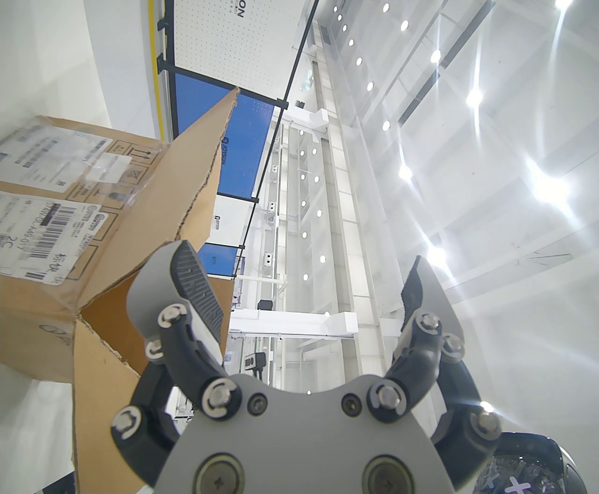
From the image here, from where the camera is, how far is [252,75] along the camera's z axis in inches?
77.19

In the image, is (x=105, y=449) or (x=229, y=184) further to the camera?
(x=229, y=184)

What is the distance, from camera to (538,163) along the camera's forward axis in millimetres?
2896

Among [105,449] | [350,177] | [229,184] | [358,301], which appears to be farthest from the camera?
[350,177]

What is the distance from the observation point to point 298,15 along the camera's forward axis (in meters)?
1.603

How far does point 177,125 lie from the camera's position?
232.4 cm

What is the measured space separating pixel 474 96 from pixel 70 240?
517.2 centimetres

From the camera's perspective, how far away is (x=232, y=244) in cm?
414.6

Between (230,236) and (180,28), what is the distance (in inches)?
109.95

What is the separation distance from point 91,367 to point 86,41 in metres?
0.433

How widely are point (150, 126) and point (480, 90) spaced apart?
4.775 m

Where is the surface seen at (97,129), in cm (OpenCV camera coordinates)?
(-25.3, -14.2, 25.2)

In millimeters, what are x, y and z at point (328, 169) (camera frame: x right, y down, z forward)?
(729, -2569, 7368)

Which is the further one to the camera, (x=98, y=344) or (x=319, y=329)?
(x=319, y=329)

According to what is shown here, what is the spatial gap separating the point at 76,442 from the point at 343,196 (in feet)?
22.303

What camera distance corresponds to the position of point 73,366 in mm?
133

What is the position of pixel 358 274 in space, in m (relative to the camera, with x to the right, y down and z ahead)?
(1.387, 0.721, 5.970)

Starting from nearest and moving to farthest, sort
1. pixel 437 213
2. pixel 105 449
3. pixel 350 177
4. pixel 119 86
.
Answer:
pixel 105 449 < pixel 119 86 < pixel 437 213 < pixel 350 177

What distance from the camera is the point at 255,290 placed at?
694.4cm

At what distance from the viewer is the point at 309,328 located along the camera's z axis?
19.231 feet

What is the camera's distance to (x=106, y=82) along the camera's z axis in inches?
48.72

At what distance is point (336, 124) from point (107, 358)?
8.334 metres

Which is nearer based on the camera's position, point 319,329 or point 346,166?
point 319,329
